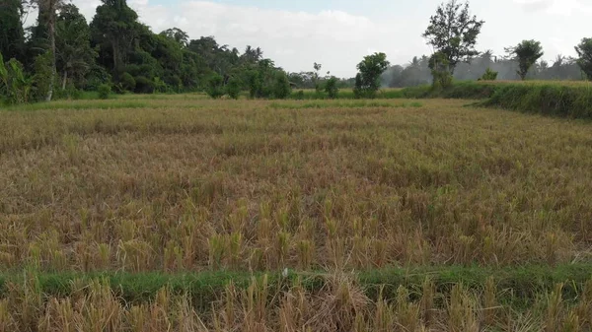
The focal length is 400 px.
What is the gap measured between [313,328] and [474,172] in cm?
343

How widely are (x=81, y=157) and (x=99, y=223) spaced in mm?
2913

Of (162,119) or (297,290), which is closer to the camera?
(297,290)

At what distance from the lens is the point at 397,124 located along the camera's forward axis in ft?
29.4

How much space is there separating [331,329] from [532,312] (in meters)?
1.10

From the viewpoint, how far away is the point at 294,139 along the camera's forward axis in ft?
23.7

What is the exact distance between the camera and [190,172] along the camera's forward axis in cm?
484

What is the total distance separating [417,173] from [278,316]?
3.07 m

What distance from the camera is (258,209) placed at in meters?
3.73

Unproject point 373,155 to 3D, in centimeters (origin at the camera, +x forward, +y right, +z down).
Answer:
(579, 113, -16)

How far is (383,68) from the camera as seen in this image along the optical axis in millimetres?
25578

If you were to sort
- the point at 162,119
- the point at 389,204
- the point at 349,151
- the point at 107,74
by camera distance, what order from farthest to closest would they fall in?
the point at 107,74 → the point at 162,119 → the point at 349,151 → the point at 389,204

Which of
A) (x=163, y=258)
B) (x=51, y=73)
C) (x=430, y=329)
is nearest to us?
(x=430, y=329)

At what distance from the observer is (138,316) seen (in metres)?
1.98

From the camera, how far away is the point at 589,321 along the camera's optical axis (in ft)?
6.75

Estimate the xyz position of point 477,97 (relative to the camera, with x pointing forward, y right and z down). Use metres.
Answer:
(21.11, 9.63, -3.67)

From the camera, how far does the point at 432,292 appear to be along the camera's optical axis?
2.24 m

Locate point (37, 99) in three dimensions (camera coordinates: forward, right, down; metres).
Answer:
(17.31, -11.30, -2.88)

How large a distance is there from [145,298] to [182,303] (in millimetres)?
257

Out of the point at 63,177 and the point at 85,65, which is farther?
the point at 85,65

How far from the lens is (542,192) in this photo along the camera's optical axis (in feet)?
12.9

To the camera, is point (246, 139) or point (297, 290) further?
point (246, 139)

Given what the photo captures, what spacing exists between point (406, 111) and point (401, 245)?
9718mm
